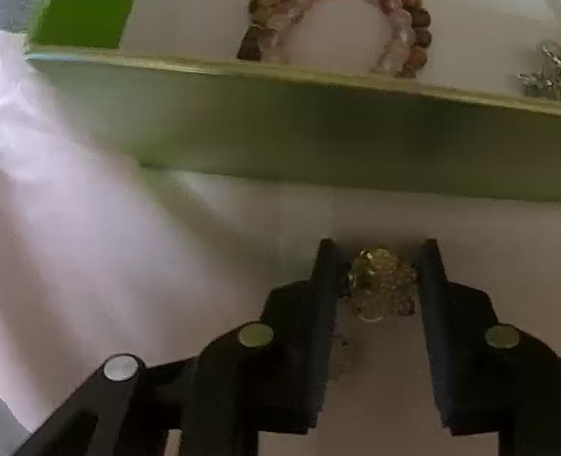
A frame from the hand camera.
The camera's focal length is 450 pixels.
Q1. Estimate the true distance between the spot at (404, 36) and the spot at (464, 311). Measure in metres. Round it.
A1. 0.09

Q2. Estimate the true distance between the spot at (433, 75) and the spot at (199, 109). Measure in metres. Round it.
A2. 0.09

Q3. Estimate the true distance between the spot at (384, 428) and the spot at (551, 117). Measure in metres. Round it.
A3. 0.10

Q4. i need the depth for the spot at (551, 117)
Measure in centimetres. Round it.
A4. 6

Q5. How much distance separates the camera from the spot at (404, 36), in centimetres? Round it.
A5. 13

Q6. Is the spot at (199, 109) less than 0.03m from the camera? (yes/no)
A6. No

